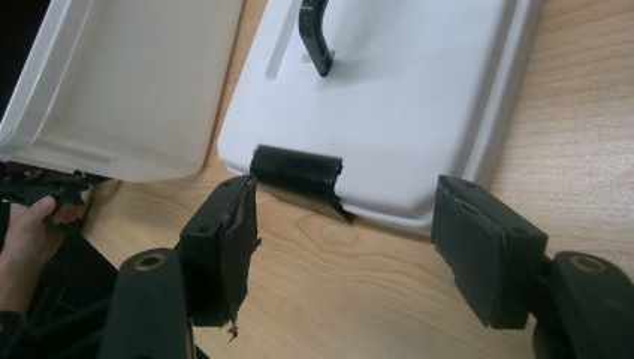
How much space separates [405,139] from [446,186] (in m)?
0.053

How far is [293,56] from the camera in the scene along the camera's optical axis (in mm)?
215

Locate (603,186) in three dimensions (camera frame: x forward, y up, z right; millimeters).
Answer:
(114, -3, 102)

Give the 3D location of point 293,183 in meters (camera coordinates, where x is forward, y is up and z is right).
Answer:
(0.174, -0.002, -0.012)

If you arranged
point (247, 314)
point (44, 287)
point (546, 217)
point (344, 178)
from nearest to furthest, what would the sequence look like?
point (546, 217) < point (344, 178) < point (247, 314) < point (44, 287)

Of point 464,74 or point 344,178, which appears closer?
point 464,74

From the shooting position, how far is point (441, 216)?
9.2 centimetres

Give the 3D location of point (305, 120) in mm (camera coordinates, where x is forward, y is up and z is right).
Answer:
(181, 33, -6)

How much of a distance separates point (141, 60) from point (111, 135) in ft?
0.205

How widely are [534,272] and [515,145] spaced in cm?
8.6

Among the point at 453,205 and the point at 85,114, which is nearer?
the point at 453,205

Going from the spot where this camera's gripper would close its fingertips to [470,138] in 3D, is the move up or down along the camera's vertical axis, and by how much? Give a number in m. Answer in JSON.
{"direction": "up", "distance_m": 0.023}

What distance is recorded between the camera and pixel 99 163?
0.881 feet

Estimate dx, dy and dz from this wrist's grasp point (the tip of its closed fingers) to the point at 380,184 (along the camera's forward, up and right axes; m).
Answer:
(0.029, 0.004, 0.019)

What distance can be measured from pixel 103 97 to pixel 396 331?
0.236 metres

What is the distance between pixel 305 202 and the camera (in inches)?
7.22

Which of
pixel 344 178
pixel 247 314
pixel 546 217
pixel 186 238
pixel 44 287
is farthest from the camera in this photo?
pixel 44 287

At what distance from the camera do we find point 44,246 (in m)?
0.432

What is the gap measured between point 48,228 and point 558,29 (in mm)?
545

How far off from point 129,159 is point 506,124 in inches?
10.02

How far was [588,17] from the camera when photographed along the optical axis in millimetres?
131

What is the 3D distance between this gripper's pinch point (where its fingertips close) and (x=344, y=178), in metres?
0.042

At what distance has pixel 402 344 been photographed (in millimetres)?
144

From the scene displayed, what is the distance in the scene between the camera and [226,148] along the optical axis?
0.226 m

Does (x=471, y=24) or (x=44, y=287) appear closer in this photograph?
(x=471, y=24)

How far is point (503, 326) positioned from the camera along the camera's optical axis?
2.83 inches

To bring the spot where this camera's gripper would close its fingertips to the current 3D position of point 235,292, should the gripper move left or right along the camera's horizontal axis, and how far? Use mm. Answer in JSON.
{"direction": "left", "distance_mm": 28}
